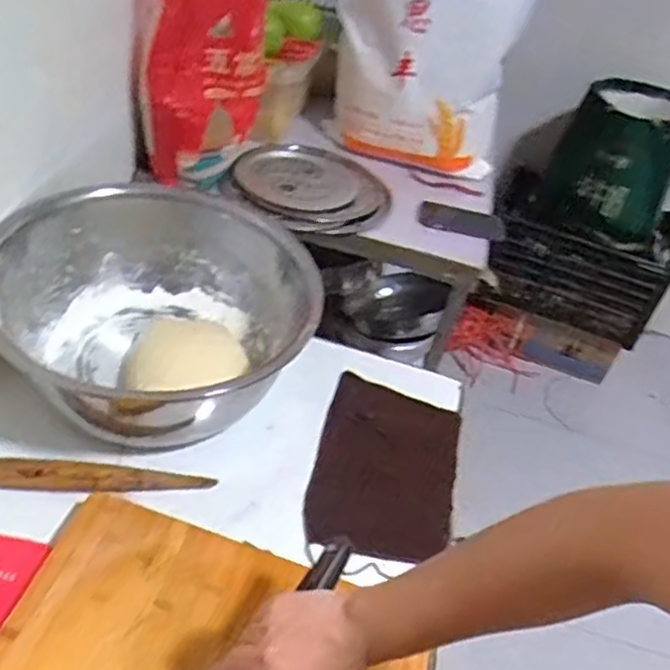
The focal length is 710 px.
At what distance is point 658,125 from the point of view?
170.3cm

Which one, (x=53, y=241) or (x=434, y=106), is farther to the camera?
(x=434, y=106)

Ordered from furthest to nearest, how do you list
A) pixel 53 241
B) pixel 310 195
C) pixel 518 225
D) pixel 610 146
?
pixel 518 225, pixel 610 146, pixel 310 195, pixel 53 241

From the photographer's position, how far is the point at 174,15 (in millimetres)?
1063

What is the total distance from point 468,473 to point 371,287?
70.7 centimetres

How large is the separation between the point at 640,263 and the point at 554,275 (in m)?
0.24

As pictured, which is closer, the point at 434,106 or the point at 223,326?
the point at 223,326

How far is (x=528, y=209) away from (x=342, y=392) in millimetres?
1497

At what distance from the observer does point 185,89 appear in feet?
3.59

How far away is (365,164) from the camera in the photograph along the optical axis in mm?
1388

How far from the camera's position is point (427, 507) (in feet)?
3.03

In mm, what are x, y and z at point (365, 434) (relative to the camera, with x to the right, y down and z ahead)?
(40, 133, 953)

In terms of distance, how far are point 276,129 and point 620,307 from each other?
1234 millimetres

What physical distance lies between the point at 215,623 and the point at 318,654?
0.589 feet

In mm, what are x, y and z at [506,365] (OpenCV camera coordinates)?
(526, 92, 2190)

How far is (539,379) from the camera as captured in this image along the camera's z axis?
215.5 centimetres

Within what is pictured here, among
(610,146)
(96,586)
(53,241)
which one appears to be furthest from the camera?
(610,146)

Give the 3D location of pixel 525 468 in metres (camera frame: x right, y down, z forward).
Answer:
(0.551, 0.385, 2.073)

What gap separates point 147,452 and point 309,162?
29.76 inches

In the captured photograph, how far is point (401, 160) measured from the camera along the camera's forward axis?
1377 millimetres

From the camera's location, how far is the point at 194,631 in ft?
2.14

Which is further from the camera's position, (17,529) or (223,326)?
(223,326)

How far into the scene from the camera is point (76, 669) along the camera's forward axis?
24.07 inches
